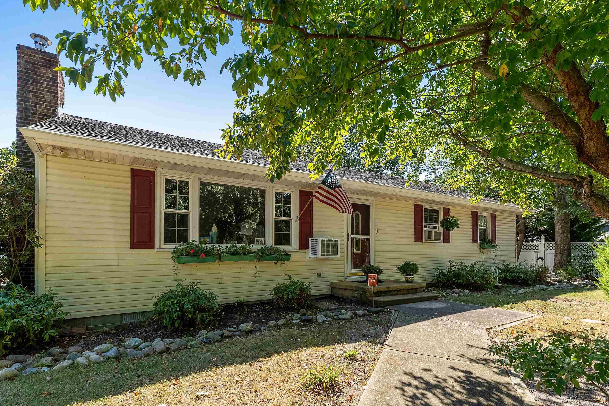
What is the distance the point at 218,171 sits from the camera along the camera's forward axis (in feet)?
20.9

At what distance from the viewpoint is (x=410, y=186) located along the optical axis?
35.2ft

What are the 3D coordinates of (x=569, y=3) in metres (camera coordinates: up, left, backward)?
(2.81, -3.73, -4.88)

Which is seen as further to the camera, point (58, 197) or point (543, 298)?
point (543, 298)

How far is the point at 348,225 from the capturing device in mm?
8765

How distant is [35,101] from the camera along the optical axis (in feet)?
19.3

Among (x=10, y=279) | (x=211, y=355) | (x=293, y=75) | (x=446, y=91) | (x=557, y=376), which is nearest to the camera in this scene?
(x=557, y=376)

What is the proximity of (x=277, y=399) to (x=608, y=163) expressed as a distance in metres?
3.73

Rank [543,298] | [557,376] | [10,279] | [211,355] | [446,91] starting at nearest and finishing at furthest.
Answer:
[557,376], [211,355], [10,279], [446,91], [543,298]

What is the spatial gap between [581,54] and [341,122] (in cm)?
279

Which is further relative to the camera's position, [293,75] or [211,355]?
[211,355]

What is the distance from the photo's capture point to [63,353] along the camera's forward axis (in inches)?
159

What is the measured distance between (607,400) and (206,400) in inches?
150

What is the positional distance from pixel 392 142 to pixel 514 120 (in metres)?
2.97

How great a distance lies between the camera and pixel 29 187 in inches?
195

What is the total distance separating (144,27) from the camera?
8.99 ft

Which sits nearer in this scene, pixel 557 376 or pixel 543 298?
pixel 557 376

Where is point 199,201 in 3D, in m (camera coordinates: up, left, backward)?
(0.02, 2.08, -6.34)

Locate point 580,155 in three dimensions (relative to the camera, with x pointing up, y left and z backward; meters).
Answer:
(0.47, -2.77, -3.43)

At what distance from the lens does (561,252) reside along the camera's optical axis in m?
14.1

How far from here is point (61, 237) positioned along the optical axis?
504 centimetres

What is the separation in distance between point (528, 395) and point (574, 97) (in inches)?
112

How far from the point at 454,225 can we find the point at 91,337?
9.82m
